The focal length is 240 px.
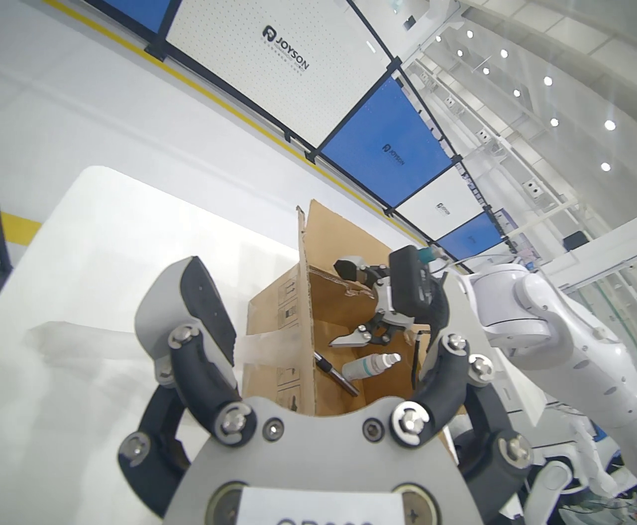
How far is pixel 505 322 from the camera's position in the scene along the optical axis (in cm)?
27.8

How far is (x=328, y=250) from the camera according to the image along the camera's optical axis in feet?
1.357

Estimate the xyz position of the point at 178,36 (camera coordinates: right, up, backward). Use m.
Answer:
(-1.045, 1.595, -1.547)

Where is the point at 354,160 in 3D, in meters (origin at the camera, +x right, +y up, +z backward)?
(0.312, 1.124, -2.602)

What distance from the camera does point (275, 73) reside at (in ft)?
6.041

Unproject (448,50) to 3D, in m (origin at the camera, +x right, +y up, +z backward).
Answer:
(3.720, 6.467, -6.775)

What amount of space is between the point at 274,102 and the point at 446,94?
6504 millimetres

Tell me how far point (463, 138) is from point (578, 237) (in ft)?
12.142

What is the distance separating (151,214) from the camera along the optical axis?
404mm

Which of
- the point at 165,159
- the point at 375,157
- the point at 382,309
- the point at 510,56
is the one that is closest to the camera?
the point at 382,309

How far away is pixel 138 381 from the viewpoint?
0.284 meters

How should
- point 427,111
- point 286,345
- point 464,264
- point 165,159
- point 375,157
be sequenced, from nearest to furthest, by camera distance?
point 286,345 < point 165,159 < point 427,111 < point 375,157 < point 464,264

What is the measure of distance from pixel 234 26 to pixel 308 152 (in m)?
1.132

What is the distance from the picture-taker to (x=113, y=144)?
105.0 cm

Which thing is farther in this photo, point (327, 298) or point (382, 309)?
point (327, 298)

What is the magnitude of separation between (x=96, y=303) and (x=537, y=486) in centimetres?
222.2

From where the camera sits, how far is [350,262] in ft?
1.137

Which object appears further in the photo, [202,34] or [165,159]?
[202,34]

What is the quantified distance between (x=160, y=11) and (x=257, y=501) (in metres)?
2.454

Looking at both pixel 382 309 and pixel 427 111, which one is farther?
pixel 427 111

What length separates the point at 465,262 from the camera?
184.40 inches

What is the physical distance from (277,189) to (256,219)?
0.447 metres

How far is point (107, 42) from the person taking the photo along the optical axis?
132.7 centimetres
